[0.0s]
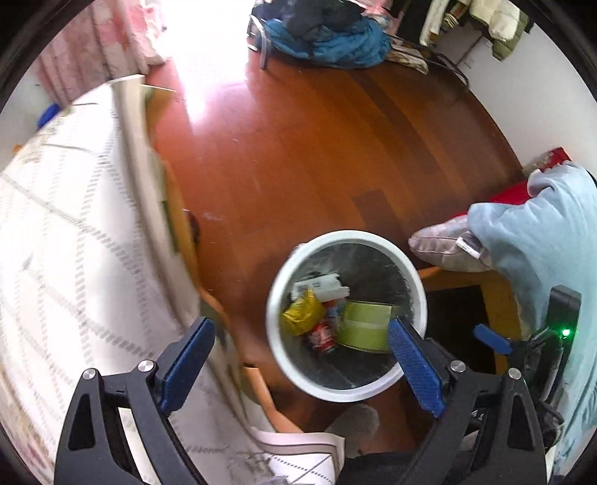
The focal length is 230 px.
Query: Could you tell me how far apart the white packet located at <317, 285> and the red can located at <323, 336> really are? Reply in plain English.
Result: Just about 10.5cm.
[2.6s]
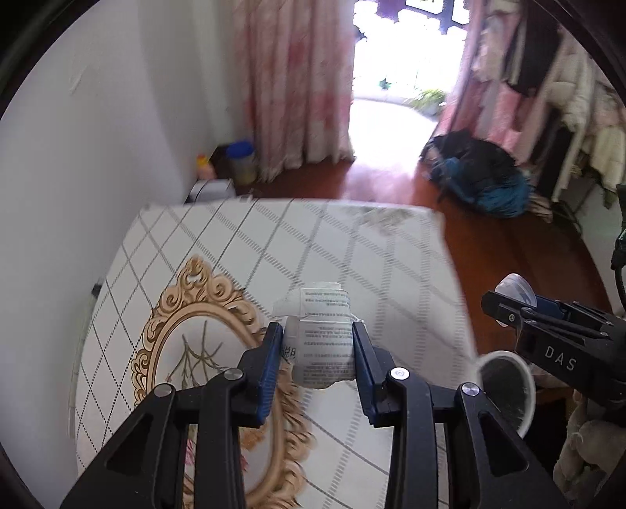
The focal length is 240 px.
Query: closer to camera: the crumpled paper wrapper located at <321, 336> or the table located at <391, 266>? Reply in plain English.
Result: The crumpled paper wrapper, I think.
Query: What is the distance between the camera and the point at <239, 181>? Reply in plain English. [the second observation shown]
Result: Maybe 109.0cm.
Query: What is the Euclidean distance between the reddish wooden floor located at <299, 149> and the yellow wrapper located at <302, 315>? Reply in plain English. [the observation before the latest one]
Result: They're about 49.9cm apart.
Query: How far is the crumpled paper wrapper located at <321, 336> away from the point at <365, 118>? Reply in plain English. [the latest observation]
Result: Roughly 205.0cm in a straight line.
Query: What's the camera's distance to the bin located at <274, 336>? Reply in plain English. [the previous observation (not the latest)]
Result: Looks like 27.8cm.
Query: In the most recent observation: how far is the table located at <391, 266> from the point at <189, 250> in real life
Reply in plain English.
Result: Roughly 30.0cm in a straight line.
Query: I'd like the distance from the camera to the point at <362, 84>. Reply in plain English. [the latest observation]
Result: Around 200.2cm.
